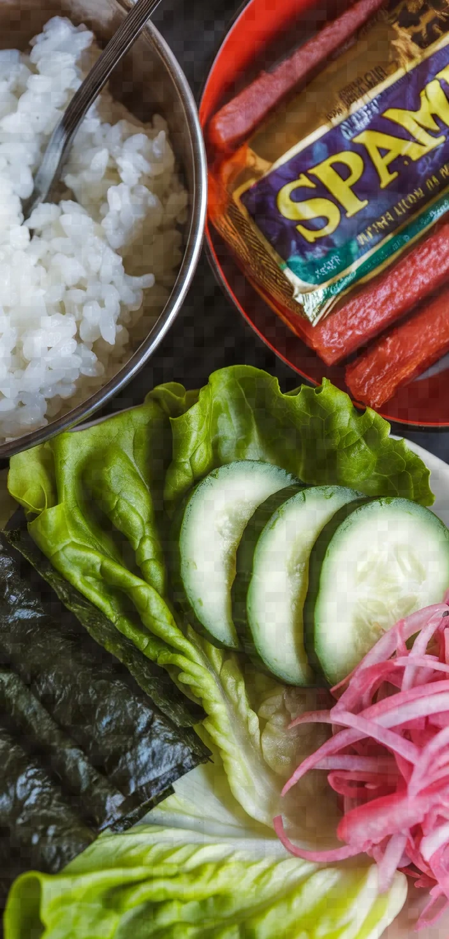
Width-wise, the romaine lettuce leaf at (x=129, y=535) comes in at 10.3 cm.
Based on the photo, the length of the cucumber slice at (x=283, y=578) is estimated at 4.6 cm.
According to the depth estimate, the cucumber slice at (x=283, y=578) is 24.8 cm from the camera.
